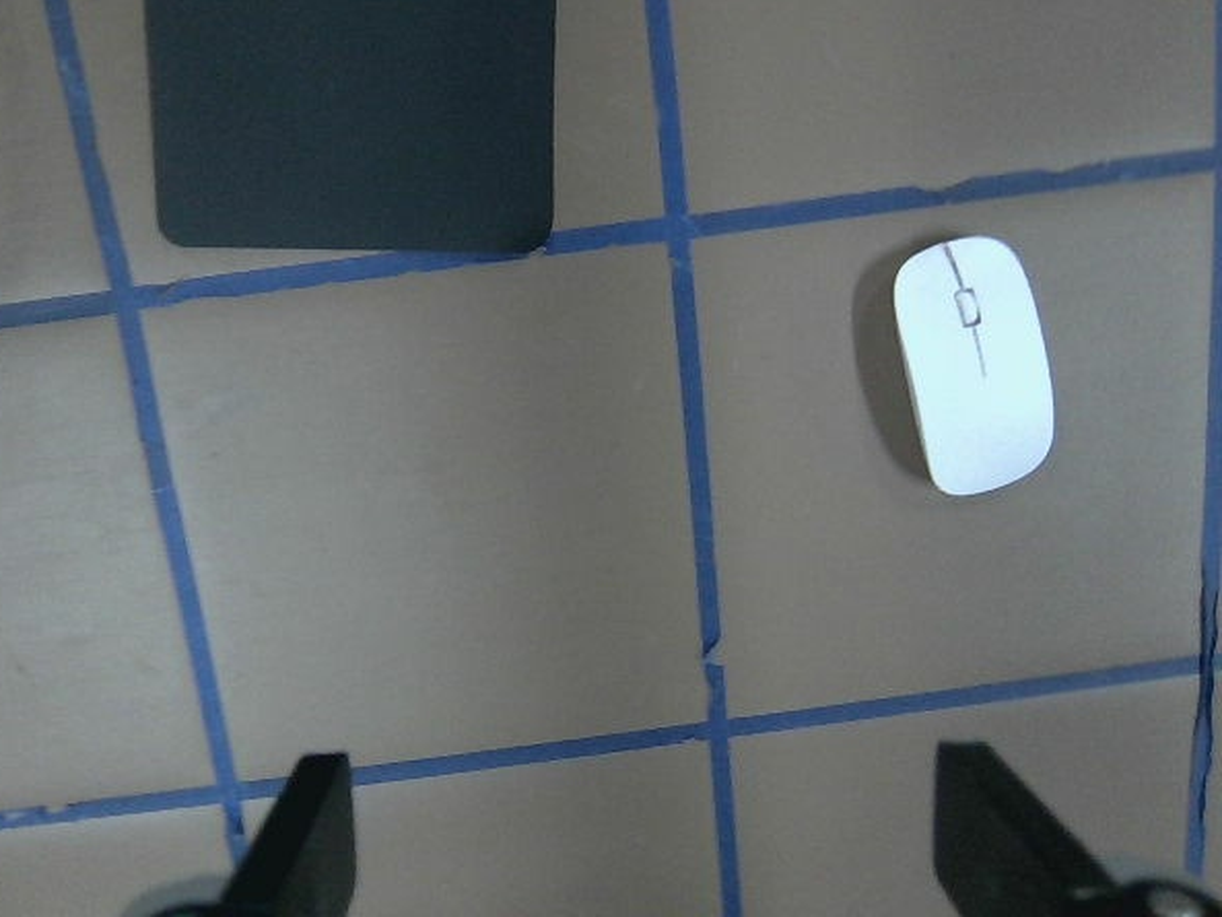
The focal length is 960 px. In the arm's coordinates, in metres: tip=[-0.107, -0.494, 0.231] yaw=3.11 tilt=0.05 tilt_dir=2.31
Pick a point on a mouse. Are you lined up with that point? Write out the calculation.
Mouse: at (975, 361)
Going straight down, the gripper lands at: (576, 475)
Gap right in the picture: about 0.167 m
Gap up in the picture: about 0.043 m
Picture right, in the arm's axes = (cos(yaw), sin(yaw)) = (cos(3.11), sin(3.11)) = (-1.000, 0.032)
Picture up, in the arm's axes = (-sin(yaw), cos(yaw)) = (-0.032, -1.000)
Move = gap right * picture right + gap up * picture up = 0.167 * (-1.000, 0.032) + 0.043 * (-0.032, -1.000) = (-0.168, -0.038) m
Goal = tip + move = (-0.107, -0.494) + (-0.168, -0.038) = (-0.275, -0.532) m
Distance to move = sqrt((-0.168)^2 + (-0.038)^2) = 0.172 m
Lined up (within 0.02 m)? 0.172 >= 0.02, so no
